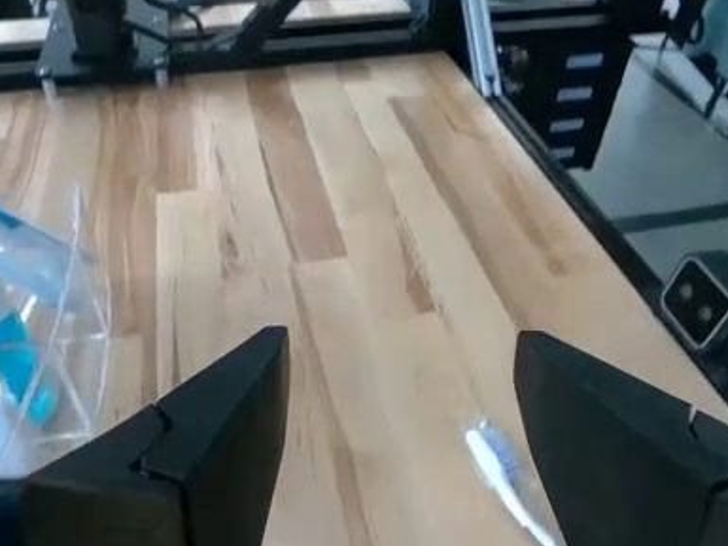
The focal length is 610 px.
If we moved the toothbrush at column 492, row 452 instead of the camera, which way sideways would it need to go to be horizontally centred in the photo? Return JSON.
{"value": "left"}
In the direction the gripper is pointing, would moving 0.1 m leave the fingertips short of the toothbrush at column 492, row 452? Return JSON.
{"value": true}
